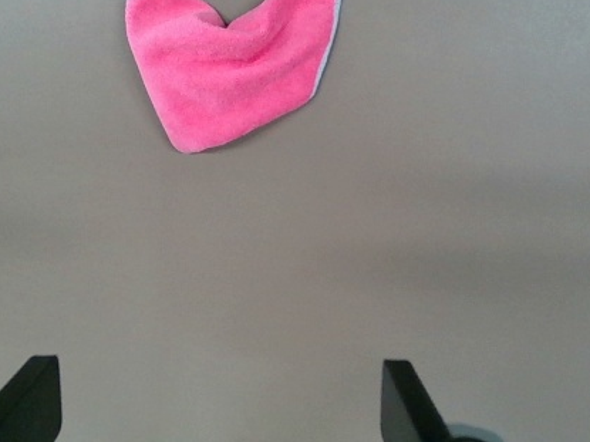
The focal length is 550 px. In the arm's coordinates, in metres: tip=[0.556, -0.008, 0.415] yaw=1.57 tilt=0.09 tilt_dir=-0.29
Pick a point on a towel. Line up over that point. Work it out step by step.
Towel: pixel (219, 80)
Spot straight below the gripper: (258, 147)
Offset right in the image ≈ -0.036 m
Offset up in the image ≈ 0.070 m
Image right, in the arm's axes = (cos(yaw), sin(yaw)) = (cos(1.57), sin(1.57)) = (0.001, 1.000)
Image up, in the arm's axes = (-sin(yaw), cos(yaw)) = (-1.000, 0.001)
Move = offset right × image right + offset up × image up = -0.036 × (0.001, 1.000) + 0.070 × (-1.000, 0.001) = (-0.070, -0.036) m
Target = tip + move = (0.556, -0.008) + (-0.070, -0.036) = (0.486, -0.044) m
Length of the move = √((-0.070)² + (-0.036)²) = 0.079 m
Lined up before the move (within 0.02 m)? 0.079 ≥ 0.02, so no
